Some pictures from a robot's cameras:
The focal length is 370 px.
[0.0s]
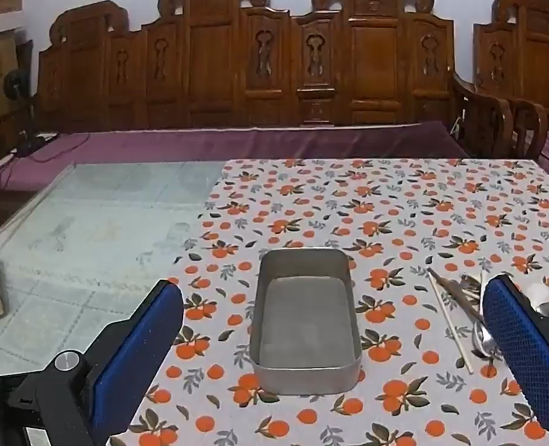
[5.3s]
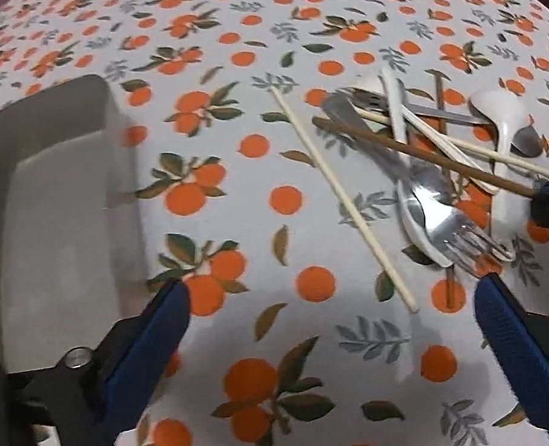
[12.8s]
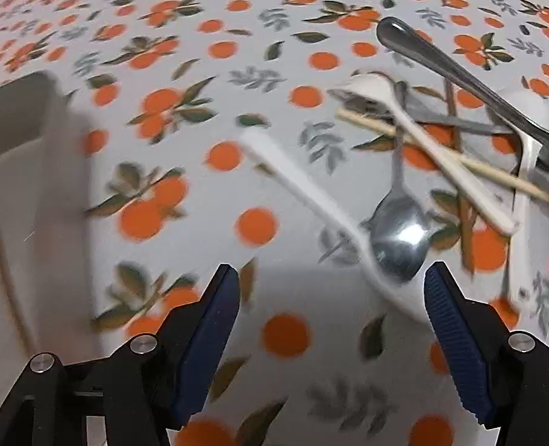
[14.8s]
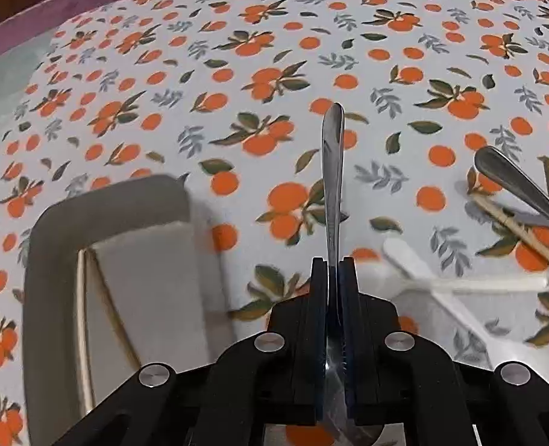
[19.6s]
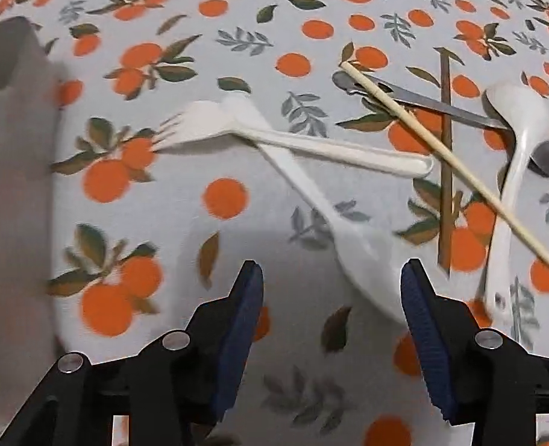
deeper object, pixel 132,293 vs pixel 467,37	pixel 467,37
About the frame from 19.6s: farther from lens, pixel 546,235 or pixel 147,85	pixel 147,85
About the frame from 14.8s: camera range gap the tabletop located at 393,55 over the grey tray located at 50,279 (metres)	0.100
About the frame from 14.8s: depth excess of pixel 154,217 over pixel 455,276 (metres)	0.041
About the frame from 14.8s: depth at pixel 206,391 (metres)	0.069
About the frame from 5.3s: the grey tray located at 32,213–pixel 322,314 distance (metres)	0.214
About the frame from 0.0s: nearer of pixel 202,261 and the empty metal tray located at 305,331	empty metal tray located at 305,331
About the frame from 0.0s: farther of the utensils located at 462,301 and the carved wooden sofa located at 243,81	carved wooden sofa
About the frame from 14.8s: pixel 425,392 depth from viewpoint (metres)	0.063
